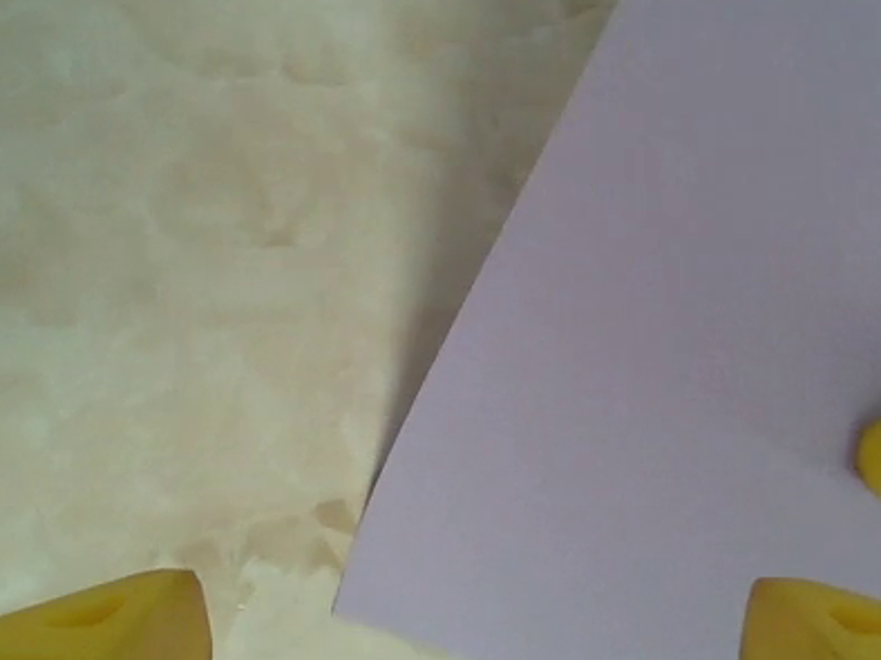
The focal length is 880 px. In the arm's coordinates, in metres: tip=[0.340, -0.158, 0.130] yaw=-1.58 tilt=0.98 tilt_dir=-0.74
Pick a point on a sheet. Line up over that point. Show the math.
Sheet: at (730, 314)
Going straight down, the gripper lands at: (64, 554)
Gap right in the image ~ 0.123 m
Gap up in the image ~ 0.055 m
Image right, in the arm's axes = (cos(yaw), sin(yaw)) = (cos(-1.58), sin(-1.58)) = (-0.009, -1.000)
Image up, in the arm's axes = (-sin(yaw), cos(yaw)) = (1.000, -0.009)
Move = gap right * image right + gap up * image up = 0.123 * (-0.009, -1.000) + 0.055 * (1.000, -0.009) = (0.054, -0.123) m
New position = tip + move = (0.340, -0.158) + (0.054, -0.123) = (0.394, -0.281) m
Length of the move = sqrt(0.054**2 + (-0.123)**2) = 0.134 m
Lined up before the move (within 0.02 m)? 0.134 >= 0.02, so no
